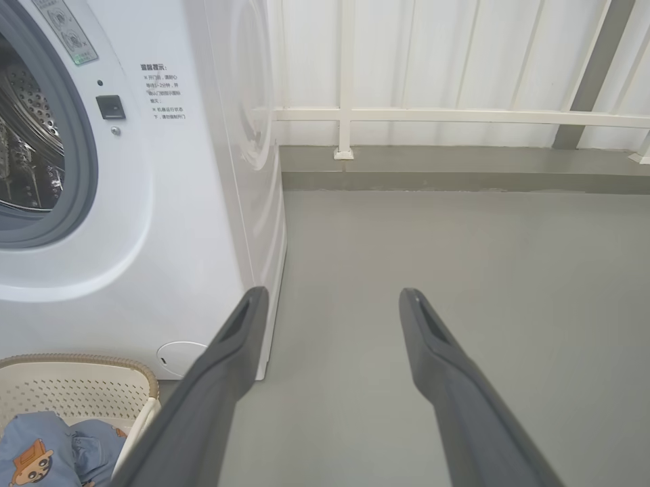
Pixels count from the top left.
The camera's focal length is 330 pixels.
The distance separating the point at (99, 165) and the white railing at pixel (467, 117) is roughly 118.2 centimeters.
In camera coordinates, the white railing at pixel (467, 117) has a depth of 120.6 centimeters.
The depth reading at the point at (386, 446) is 48.3 centimeters.
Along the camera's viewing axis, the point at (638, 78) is 109.8 centimeters out.
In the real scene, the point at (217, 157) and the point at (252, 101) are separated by 19.6 centimeters, point to point.
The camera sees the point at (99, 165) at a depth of 35.6 centimeters.
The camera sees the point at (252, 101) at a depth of 49.9 centimeters.
